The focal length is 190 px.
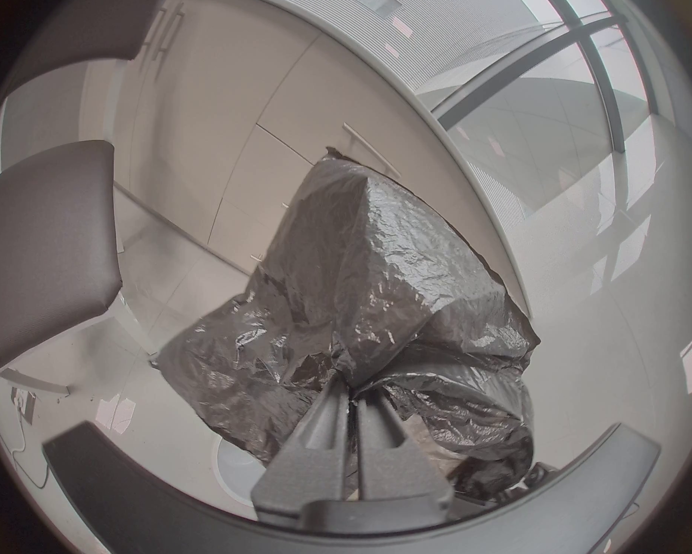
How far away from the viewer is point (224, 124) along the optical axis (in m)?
0.303

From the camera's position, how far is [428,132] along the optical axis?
30.1 centimetres

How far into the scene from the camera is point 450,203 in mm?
407

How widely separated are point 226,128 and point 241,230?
0.287 meters

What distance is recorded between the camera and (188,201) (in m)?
0.451

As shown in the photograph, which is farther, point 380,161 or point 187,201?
point 187,201

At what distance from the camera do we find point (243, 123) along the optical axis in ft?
1.007

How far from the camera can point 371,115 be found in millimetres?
293

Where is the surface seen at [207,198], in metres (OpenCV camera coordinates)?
(-0.391, -0.220, 0.445)

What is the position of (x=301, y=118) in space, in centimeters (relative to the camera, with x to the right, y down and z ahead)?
(-8.8, -30.9, 30.3)

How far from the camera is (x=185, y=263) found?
583 millimetres

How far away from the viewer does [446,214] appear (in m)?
0.430

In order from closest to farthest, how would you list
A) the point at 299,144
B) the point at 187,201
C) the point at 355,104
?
the point at 355,104, the point at 299,144, the point at 187,201

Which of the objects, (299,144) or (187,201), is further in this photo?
(187,201)

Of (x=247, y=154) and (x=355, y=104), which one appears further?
(x=247, y=154)

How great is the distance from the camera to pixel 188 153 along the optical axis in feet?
1.127

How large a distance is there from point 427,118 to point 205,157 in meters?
0.504

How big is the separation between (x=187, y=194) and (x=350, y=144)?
477 millimetres

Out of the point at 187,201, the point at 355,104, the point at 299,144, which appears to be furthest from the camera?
the point at 187,201

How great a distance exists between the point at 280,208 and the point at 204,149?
0.247 m

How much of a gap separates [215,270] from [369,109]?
725 millimetres

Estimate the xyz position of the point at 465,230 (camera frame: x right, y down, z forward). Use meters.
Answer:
(0.319, -0.125, 0.455)

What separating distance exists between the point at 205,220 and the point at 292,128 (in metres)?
0.395
